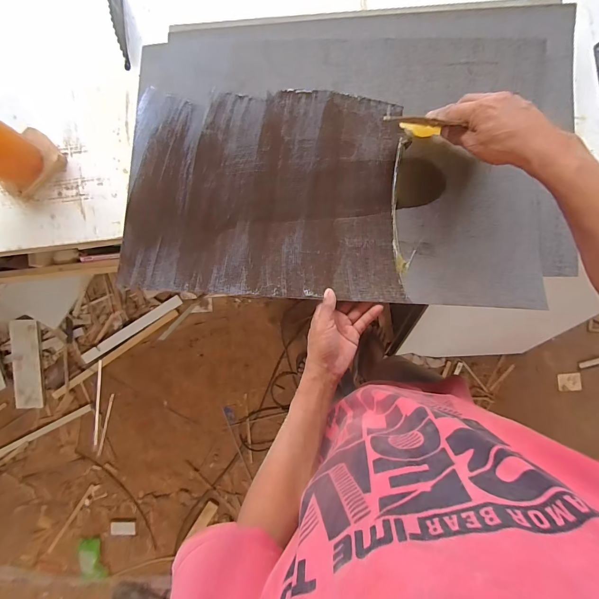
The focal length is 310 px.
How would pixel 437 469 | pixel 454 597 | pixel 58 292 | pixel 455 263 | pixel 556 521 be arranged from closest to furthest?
1. pixel 454 597
2. pixel 556 521
3. pixel 437 469
4. pixel 455 263
5. pixel 58 292

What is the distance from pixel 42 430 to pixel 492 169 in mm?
1768

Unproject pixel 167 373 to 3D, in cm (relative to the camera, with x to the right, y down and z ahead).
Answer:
(-54.7, 30.7, 129.6)

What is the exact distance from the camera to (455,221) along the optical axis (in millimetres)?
460

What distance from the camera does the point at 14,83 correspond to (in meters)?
0.555

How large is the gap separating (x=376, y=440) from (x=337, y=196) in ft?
1.109

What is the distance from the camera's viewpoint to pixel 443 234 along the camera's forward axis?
458 mm

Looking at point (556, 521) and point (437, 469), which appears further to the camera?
point (437, 469)

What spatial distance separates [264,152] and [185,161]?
124 millimetres

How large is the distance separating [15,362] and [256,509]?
4.911 feet

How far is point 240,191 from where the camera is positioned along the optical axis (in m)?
0.484

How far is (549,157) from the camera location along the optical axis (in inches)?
12.01

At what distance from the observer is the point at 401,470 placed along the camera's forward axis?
0.271 meters

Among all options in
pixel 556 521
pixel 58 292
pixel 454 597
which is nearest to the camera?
pixel 454 597

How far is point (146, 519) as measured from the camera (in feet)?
4.176

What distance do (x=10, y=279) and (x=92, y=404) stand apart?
728 millimetres

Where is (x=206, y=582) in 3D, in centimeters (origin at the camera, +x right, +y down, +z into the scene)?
(-7.9, 24.1, 26.7)

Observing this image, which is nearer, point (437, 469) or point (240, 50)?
point (437, 469)

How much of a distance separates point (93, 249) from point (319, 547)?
0.785 m

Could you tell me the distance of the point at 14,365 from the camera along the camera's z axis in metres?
1.318

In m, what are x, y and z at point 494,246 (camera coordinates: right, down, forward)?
(0.282, -0.077, 0.453)

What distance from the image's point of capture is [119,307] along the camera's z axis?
4.259ft

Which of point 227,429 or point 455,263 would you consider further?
point 227,429
